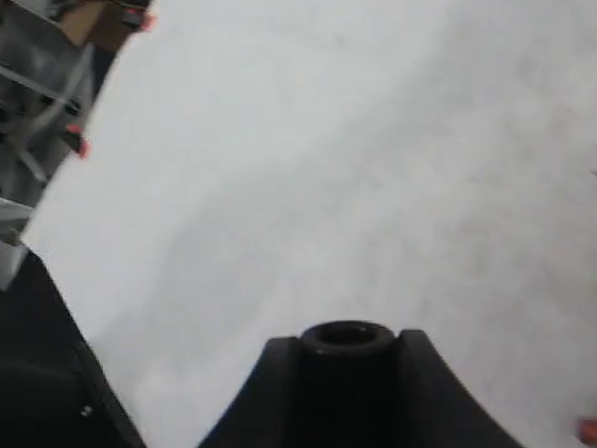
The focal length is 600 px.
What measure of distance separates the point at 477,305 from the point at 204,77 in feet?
1.10

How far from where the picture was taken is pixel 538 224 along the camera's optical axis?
0.27m

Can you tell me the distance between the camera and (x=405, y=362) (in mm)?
106

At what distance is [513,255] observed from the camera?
275 mm

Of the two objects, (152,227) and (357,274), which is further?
(152,227)

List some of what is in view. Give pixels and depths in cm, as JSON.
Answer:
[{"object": "black sleeve", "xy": [346, 400], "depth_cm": 10.5}]

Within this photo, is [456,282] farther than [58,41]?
No

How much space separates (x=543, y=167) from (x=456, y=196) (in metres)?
0.05

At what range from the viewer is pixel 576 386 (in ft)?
0.79

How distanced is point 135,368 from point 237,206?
145 millimetres

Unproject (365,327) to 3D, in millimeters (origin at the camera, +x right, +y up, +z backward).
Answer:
(13, -20, -116)

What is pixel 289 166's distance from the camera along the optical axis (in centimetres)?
40.7

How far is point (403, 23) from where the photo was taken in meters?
0.36

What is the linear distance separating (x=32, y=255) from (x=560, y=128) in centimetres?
56.0

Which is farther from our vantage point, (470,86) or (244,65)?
(244,65)

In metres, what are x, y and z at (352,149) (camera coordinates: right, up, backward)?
(0.034, 0.047, -0.369)

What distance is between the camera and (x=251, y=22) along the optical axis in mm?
490

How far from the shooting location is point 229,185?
45.2 centimetres
